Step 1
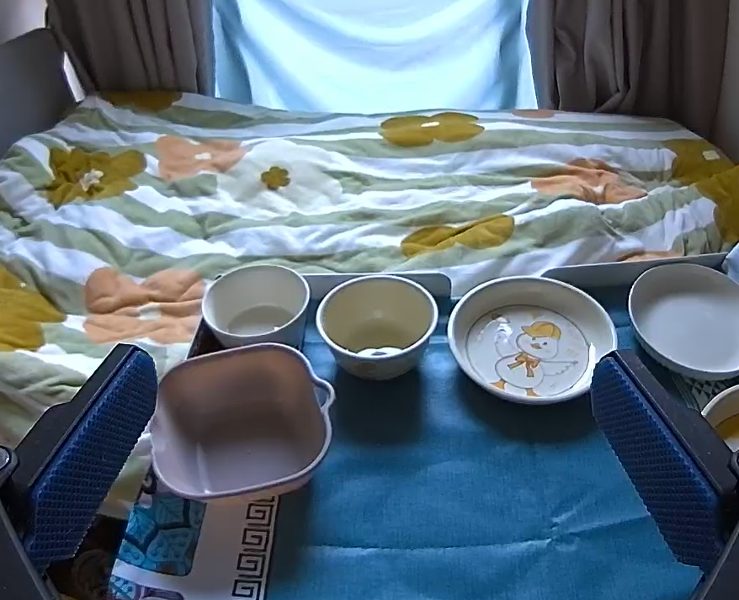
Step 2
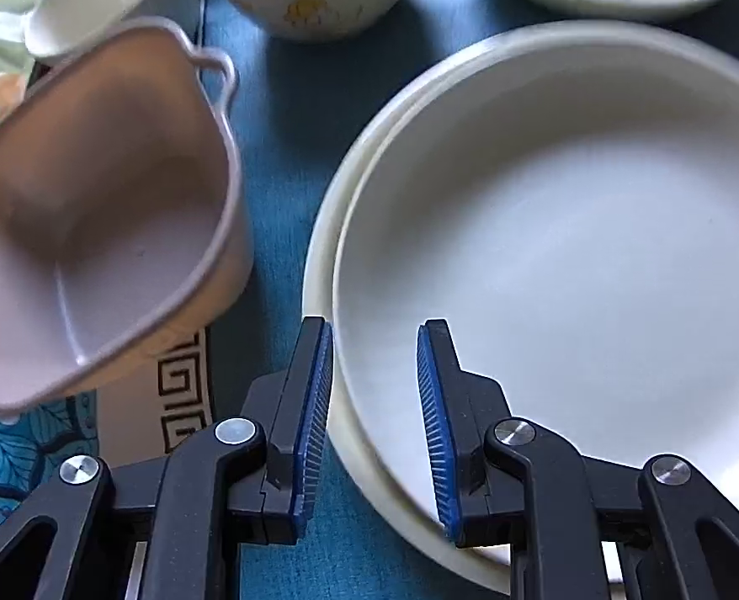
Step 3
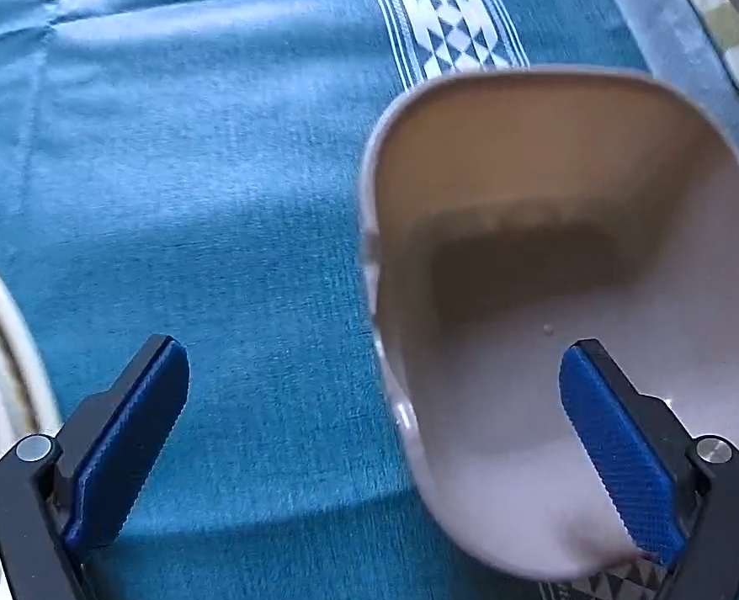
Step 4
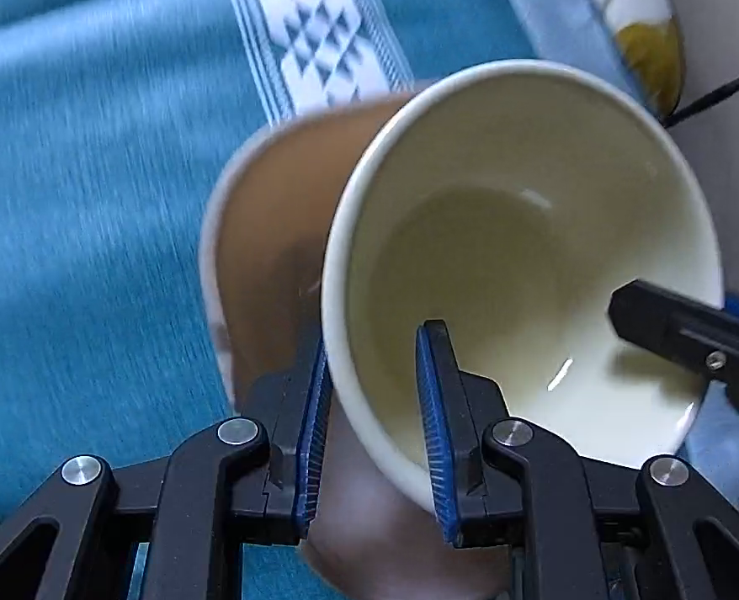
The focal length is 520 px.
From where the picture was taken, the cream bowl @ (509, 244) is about 0.150m away.
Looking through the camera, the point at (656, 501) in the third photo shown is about 0.069m away.
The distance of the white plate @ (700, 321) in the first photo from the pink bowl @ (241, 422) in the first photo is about 0.562m.
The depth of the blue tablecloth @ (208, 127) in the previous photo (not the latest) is 0.189m.
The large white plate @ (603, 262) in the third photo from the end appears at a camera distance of 0.153m.
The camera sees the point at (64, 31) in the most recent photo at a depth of 0.171m.
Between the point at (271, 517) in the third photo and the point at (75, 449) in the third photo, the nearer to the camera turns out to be the point at (75, 449) in the third photo.
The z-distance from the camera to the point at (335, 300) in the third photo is 0.176m.
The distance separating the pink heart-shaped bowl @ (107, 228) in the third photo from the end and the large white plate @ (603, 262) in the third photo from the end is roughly 0.227m.
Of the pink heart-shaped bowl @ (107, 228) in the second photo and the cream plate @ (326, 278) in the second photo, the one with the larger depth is the pink heart-shaped bowl.
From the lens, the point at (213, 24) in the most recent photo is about 0.192m away.
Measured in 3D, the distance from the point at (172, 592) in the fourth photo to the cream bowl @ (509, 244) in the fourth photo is 0.129m.
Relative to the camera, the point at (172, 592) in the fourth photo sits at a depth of 0.051m.
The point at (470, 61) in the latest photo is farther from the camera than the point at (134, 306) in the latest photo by 0.054m.
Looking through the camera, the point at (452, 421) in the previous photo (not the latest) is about 0.166m away.
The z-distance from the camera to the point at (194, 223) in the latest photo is 0.176m.
